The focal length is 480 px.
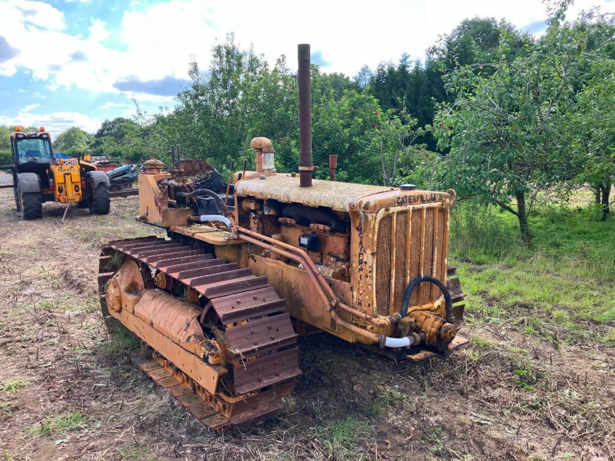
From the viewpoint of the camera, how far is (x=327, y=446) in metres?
3.40

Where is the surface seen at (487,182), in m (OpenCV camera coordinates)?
(3.61, -0.97, 9.58)

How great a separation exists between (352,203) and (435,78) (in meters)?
25.7

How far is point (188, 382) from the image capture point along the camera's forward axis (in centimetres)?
417

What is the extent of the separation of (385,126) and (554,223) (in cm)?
453

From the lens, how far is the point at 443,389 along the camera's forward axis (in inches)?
167

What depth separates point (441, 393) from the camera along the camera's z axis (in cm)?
417

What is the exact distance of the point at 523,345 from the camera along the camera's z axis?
201 inches

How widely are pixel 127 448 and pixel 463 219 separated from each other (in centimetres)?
824

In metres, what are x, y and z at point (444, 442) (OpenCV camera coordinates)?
(1.00, 1.56, 3.50)

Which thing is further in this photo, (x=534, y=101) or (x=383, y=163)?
(x=383, y=163)

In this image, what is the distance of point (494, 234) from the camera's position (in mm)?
9195

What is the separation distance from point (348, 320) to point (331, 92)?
10.2 m

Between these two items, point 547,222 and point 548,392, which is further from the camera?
point 547,222

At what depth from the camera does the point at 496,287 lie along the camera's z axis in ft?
23.0

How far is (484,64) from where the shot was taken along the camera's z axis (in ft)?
29.7

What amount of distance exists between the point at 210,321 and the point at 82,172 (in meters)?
13.2

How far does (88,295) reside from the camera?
275 inches

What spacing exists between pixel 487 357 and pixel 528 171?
5.51m

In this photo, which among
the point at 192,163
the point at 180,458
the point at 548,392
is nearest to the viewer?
the point at 180,458

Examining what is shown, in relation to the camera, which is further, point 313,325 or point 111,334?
point 111,334

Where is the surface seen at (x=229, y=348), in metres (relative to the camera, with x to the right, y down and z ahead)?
(-0.57, 0.86, 3.49)

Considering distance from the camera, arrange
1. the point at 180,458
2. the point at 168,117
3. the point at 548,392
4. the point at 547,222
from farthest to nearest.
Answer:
the point at 168,117
the point at 547,222
the point at 548,392
the point at 180,458
